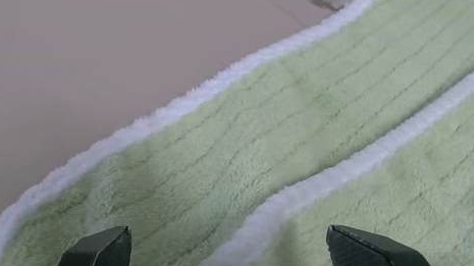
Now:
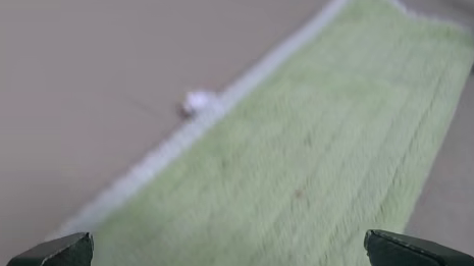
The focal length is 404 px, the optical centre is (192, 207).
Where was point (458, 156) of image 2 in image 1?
out of view
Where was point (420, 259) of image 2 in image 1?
on the gripper
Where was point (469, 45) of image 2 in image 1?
out of view
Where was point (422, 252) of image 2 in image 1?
on the gripper
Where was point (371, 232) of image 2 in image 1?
on the gripper
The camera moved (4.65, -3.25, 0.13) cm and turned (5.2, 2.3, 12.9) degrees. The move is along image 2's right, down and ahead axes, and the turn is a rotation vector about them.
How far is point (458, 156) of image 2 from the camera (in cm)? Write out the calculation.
Match in image 1: out of view, so can't triangulate
Depth by eye ≈ 21.2 cm
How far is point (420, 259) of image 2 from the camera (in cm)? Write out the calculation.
Match in image 1: it moves with the camera, so can't triangulate
Depth by eye ≈ 8.0 cm
